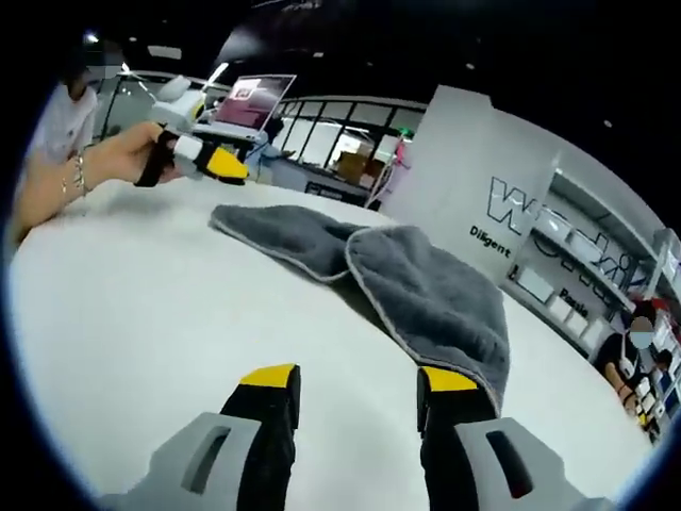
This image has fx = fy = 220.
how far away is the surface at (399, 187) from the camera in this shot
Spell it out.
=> Two hundred sixty-three centimetres
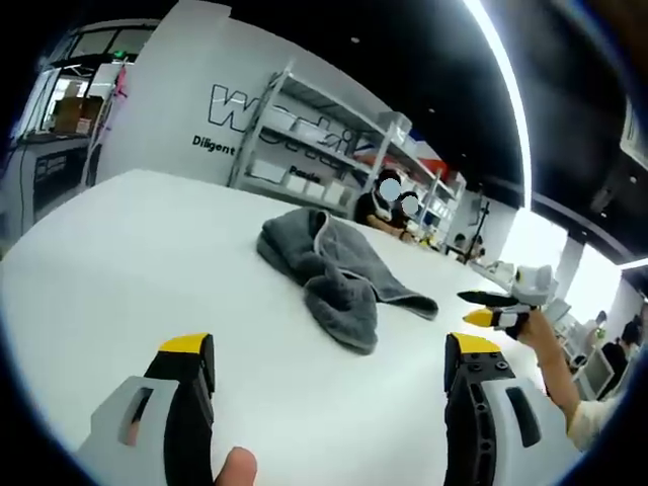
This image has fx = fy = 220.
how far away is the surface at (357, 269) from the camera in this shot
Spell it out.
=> Thirty-four centimetres
